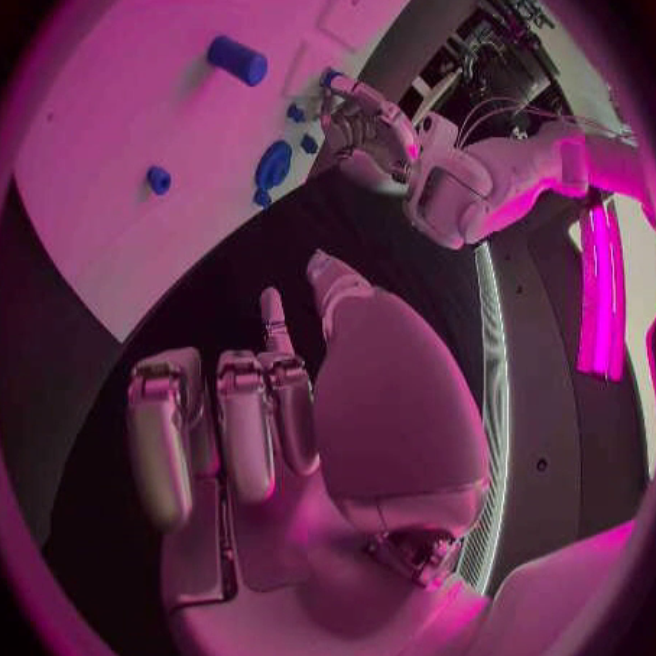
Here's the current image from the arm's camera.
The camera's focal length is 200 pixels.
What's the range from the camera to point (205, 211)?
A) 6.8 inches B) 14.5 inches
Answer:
A
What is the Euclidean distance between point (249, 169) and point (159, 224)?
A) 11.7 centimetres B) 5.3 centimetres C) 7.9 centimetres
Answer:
A
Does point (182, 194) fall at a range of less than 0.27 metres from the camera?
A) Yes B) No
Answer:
A
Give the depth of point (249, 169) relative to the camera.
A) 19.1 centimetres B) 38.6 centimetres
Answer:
A
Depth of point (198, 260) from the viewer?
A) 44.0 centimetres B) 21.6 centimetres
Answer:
B
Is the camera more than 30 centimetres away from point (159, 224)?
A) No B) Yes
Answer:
A
